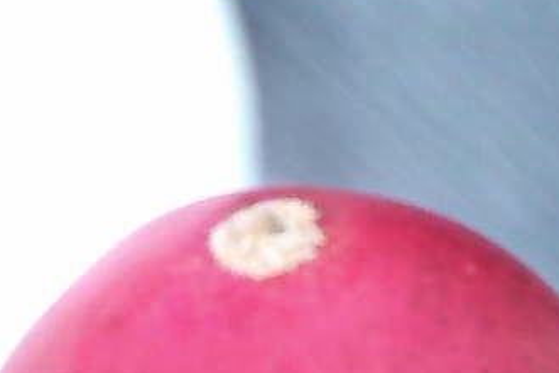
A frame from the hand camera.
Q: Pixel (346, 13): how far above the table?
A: About 0.0 cm
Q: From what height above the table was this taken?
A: About 19.6 cm
